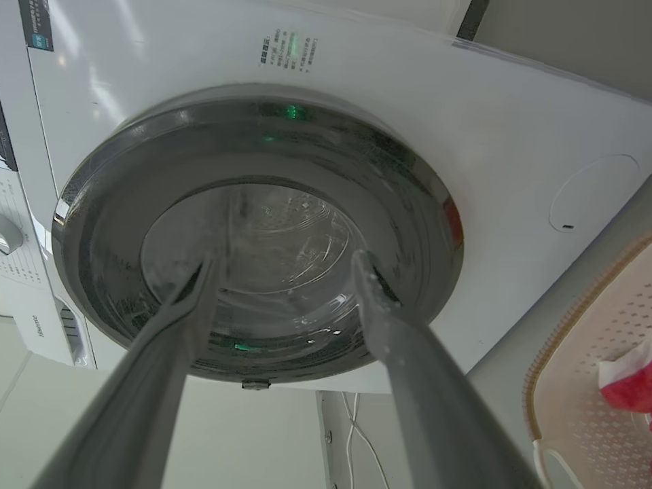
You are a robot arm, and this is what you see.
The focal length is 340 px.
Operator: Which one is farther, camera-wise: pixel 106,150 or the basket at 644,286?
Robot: the basket at 644,286
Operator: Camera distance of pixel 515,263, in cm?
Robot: around 53.7 centimeters
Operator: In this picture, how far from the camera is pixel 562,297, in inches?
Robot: around 22.9 inches
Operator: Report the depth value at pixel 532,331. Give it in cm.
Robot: around 62.7 centimeters
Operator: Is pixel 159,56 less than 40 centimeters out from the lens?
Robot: yes
